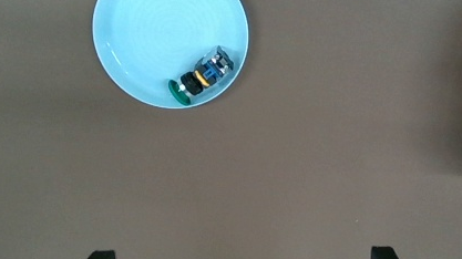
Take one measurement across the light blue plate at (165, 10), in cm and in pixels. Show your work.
True span ≈ 18.5 cm
Edges: (93, 32), (247, 32)
Apparent span = 247 − 93 = 154 px
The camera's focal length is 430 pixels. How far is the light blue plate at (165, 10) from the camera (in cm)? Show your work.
Distance from the camera = focal length × true span ÷ apparent span = 430 × 18.5 ÷ 154 = 51.7 cm
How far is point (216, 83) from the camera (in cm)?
54.0
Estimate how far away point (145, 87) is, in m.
0.55
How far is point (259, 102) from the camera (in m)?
0.56
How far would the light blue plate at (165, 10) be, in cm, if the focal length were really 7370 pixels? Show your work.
Distance from the camera = focal length × true span ÷ apparent span = 7370 × 18.5 ÷ 154 = 885.4 cm
